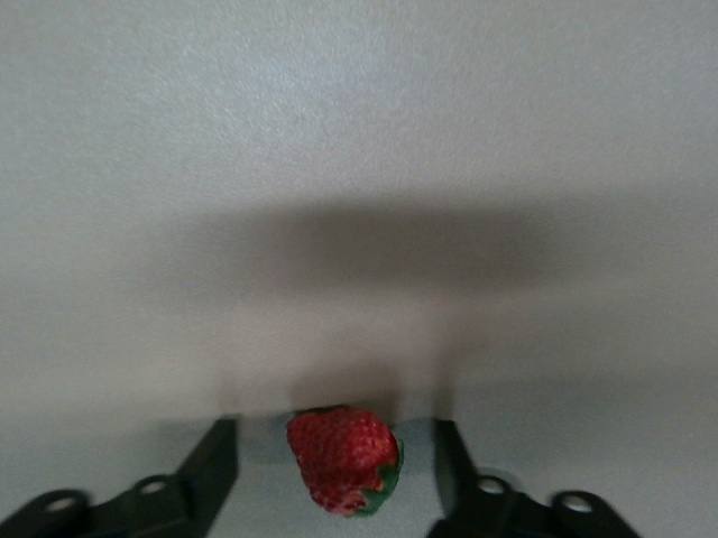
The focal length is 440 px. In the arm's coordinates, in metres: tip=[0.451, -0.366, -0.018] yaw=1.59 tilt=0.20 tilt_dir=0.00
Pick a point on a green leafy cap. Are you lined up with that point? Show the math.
Green leafy cap: at (379, 497)
Where the gripper would land: (335, 438)
Gap right in the picture ≈ 0.015 m
Gap up in the picture ≈ 0.007 m (measured parallel to the ground, though from here the point appears below the landing spot)
Picture right, in the arm's axes = (cos(yaw), sin(yaw)) = (cos(1.59), sin(1.59)) = (-0.019, 1.000)
Picture up, in the arm's axes = (-sin(yaw), cos(yaw)) = (-1.000, -0.019)
Move = gap right × picture right + gap up × picture up = 0.015 × (-0.019, 1.000) + 0.007 × (-1.000, -0.019) = (-0.007, 0.015) m
New position = tip + move = (0.451, -0.366) + (-0.007, 0.015) = (0.444, -0.351) m
Length of the move = √((-0.007)² + 0.015²) = 0.017 m
Lined up (within 0.02 m)? 0.017 < 0.02, so yes
